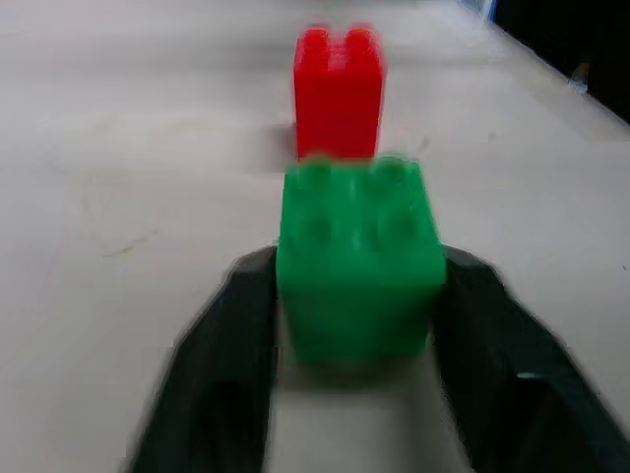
[request] How far into the scene is the surface at column 365, row 270, counting from the camera, in cm? Tell me briefly.
[reply] Looks like 7.5 centimeters.
[request] I want to know how far the green cube at pixel column 356, row 260 is from the camera. (in cm) Tell me briefly.
[reply] Close to 7.5 centimeters.
[request] the depth at the red cube at pixel column 339, row 93, in cm? Answer in a sentence.
[reply] Its depth is about 13.0 centimeters.
[request] how far between the green cube at pixel column 356, row 260 and the red cube at pixel column 339, row 93
(in cm) Answer in a sentence.
[reply] It comes to 7.7 centimeters.
[request] Tell me how far into the scene the surface at column 357, row 218 sits, measured from the camera. (in cm) Tell me briefly.
[reply] Around 8.2 centimeters.
